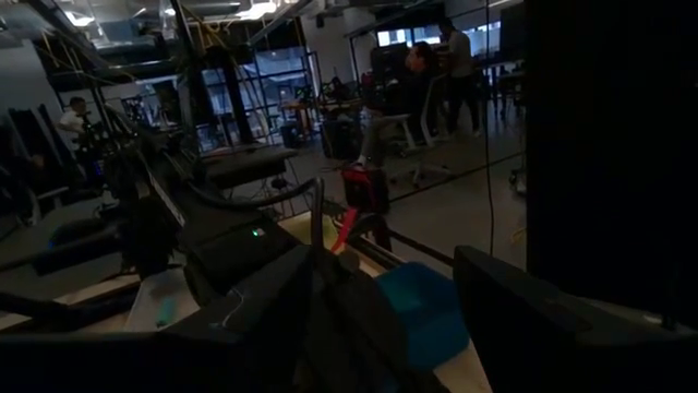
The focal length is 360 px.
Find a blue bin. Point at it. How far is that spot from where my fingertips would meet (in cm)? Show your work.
Where the fingertips would meet: at (386, 258), depth ≈ 10.9 cm
Blue bin: at (418, 289), depth ≈ 50.3 cm
Ahead = object depth - fingertip depth = 50.3 - 10.9 = 39.4 cm
Right of the fingertips ≈ 8.3 cm
Down from the fingertips ≈ 11.2 cm
Total distance = sqrt(ahead^2 + right^2 + down^2) = sqrt(39.4^2 + 8.3^2 + 11.2^2) = 41.8 cm
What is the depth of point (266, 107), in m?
5.058
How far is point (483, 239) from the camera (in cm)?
234.3
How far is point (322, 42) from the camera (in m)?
5.127
